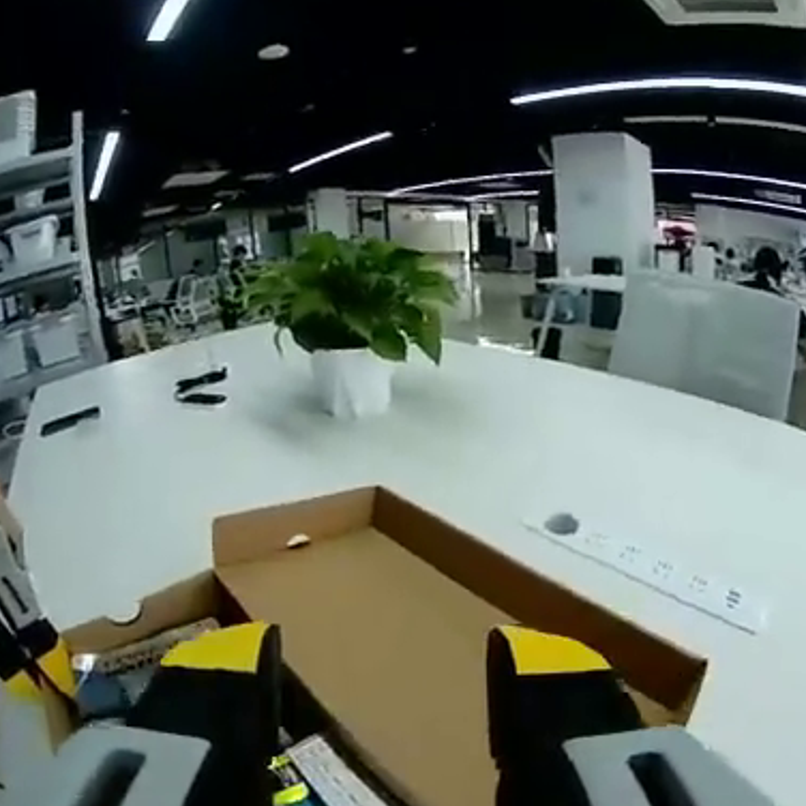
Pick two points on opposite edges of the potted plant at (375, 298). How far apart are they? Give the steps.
True size ≈ 24.9 cm
Edges: (309, 352), (425, 258)
Size in the image = √((425 − 309)² + (352 − 258)²) = 149 px
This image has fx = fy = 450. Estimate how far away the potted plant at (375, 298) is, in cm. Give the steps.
Depth = focal length × true size ÷ size in the image = 450 × 24.9 ÷ 149 = 75.2 cm
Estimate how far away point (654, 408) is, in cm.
73.2
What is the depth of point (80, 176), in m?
1.616
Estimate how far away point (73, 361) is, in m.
1.896
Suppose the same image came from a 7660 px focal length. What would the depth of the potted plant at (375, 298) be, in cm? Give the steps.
Depth = focal length × true size ÷ size in the image = 7660 × 24.9 ÷ 149 = 1280.1 cm
